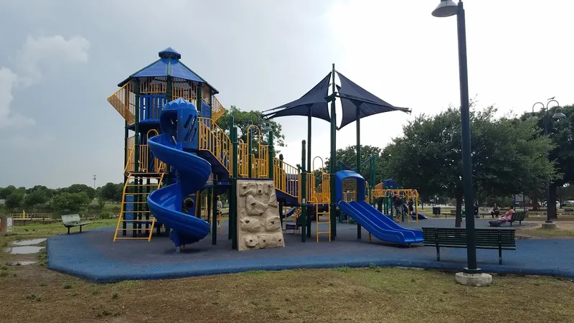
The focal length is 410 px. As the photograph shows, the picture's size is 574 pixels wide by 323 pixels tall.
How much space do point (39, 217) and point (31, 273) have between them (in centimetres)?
2981

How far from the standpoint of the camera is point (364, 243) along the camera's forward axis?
14758mm

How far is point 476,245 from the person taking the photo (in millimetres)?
9797

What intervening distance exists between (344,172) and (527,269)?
26.9ft

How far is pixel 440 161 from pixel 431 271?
30.6 feet

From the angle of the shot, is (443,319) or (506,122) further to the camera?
(506,122)

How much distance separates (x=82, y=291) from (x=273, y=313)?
12.0 ft

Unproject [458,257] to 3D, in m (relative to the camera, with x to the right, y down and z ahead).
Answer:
(4.51, 2.52, 10.78)

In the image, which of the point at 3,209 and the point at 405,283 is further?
the point at 3,209

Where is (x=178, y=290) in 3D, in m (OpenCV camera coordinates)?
(-1.95, 2.31, 7.34)

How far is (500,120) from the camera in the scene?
17344 mm

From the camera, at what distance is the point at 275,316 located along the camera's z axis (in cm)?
591

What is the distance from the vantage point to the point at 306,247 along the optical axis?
13359 mm

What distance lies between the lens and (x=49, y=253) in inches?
466

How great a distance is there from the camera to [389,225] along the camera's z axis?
1509 cm

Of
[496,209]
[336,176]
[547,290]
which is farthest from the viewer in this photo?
[496,209]

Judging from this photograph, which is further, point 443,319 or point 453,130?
point 453,130

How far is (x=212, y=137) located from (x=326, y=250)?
17.4 ft

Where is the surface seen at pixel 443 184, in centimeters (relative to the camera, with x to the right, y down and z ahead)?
(671, 97, 1752)

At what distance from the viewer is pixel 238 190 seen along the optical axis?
13.1m

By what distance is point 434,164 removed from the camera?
17.7 metres

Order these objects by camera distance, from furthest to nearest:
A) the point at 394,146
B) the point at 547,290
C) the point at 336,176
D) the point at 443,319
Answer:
the point at 394,146 > the point at 336,176 > the point at 547,290 > the point at 443,319

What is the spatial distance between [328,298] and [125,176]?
13.7 meters
